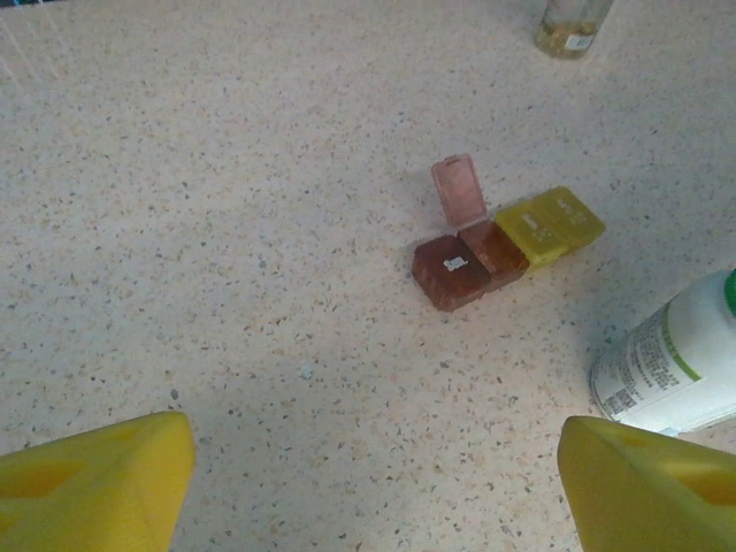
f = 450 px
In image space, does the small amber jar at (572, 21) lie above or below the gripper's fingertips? Above.
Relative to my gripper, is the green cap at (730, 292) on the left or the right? Right.
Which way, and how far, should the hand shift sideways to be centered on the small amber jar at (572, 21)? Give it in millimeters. 168mm right.
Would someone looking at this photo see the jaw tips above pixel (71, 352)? No.
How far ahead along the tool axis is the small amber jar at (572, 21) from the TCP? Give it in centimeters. 37.7cm.
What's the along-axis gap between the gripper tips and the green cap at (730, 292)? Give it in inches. 3.0in.
